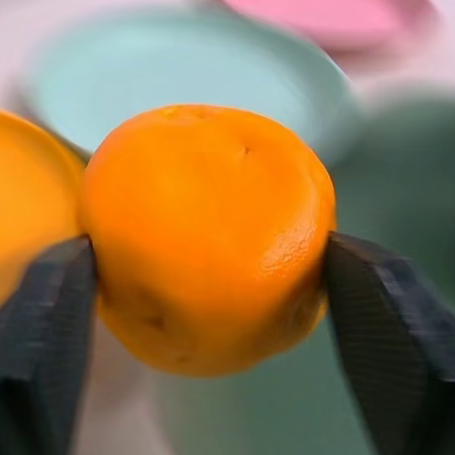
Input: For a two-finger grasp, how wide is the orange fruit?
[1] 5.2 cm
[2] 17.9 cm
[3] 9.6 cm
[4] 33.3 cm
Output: [1]
